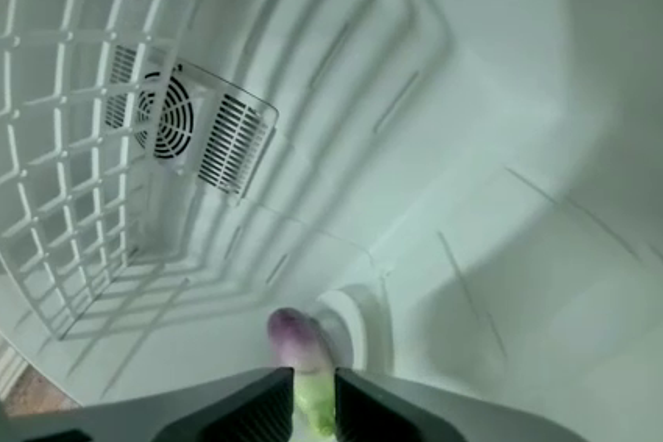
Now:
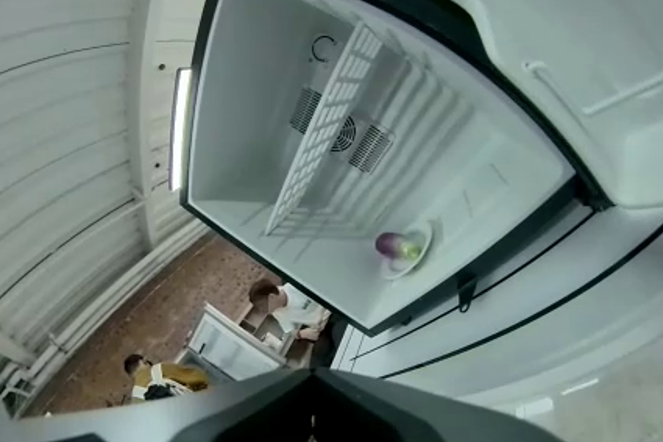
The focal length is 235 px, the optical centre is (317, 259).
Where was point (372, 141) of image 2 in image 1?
[232, 129]
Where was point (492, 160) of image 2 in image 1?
[507, 157]
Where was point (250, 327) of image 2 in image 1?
hidden
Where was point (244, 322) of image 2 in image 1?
hidden
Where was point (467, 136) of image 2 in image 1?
[441, 104]
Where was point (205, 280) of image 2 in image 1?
hidden
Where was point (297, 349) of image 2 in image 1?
hidden
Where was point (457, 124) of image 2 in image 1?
[419, 74]
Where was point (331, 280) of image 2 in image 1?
hidden
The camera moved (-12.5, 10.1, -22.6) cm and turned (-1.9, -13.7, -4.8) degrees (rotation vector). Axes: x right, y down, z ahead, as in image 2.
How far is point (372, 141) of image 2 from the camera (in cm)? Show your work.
Same point in image 1: (232, 129)
Lens distortion: too large to triangulate
Depth by eye ≈ 42.2 cm
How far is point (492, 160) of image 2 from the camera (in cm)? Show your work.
Same point in image 1: (507, 157)
Lens distortion: too large to triangulate
Depth by eye ≈ 31.5 cm
